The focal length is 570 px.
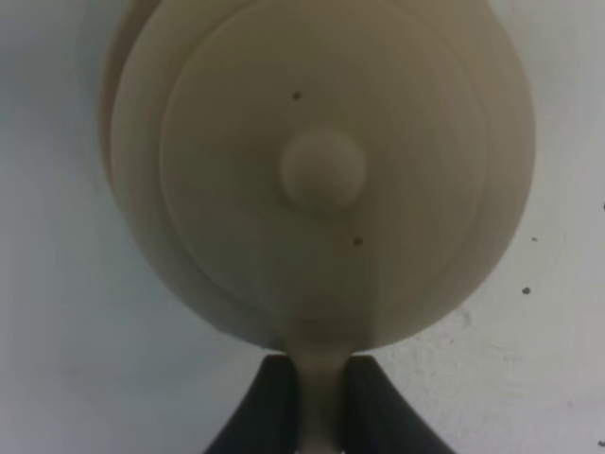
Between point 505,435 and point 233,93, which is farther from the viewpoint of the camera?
point 505,435

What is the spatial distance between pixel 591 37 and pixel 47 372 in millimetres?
184

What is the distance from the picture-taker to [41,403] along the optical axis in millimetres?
185

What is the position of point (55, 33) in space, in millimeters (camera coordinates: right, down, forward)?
(-66, -51, 156)

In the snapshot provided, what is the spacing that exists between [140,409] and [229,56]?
0.381 ft

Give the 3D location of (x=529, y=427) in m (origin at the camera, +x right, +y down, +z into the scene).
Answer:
(0.072, 0.063, 0.182)

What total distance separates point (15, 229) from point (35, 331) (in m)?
0.032

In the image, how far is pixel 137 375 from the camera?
0.181 m

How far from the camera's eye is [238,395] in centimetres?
18.1

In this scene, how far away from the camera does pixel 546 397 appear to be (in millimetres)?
179

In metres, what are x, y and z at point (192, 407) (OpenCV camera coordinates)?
(-0.034, 0.058, 0.183)

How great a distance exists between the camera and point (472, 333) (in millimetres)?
174

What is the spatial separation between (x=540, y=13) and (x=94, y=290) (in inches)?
5.78

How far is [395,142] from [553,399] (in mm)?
104

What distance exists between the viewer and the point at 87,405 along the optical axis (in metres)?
0.184

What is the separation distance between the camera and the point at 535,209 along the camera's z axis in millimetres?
164

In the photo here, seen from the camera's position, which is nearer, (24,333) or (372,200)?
(372,200)

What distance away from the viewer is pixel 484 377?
0.178 meters

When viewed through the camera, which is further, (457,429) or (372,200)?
(457,429)

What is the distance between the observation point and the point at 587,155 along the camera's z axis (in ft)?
0.522

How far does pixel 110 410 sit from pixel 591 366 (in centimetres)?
15.0
